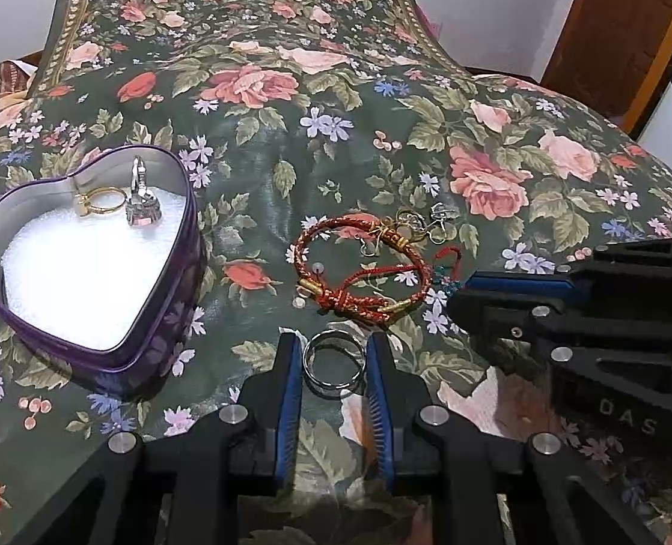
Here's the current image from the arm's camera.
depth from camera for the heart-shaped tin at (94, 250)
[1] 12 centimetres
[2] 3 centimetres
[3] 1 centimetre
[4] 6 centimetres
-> 1
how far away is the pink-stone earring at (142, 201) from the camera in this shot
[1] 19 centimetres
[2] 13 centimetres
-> 2
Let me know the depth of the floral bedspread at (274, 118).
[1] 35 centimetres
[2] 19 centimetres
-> 2
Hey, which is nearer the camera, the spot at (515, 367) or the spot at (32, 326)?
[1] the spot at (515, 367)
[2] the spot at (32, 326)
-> 2
